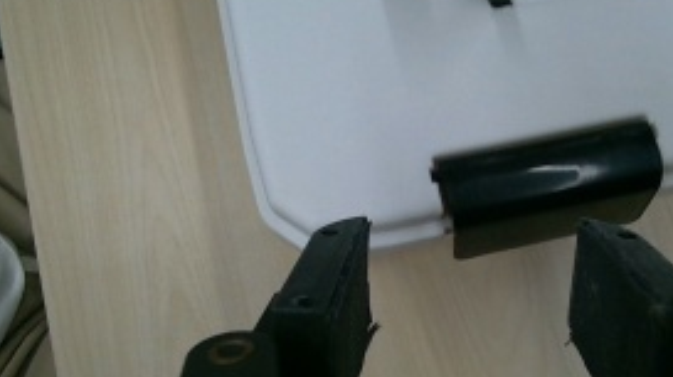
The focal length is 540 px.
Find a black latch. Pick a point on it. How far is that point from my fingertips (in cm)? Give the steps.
Where the fingertips would meet: pixel (460, 250), depth ≈ 11.2 cm
Black latch: pixel (546, 186), depth ≈ 16.3 cm
Forward = object depth − fingertip depth = 16.3 − 11.2 = 5.1 cm
Right of the fingertips ≈ 3.0 cm
Down from the fingertips ≈ -1.7 cm
Distance = √(forward² + right² + down²) = √(5.1² + 3.0² + (-1.7)²) = 6.2 cm
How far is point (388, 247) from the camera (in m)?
0.171
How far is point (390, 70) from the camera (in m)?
0.167
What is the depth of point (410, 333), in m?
0.298
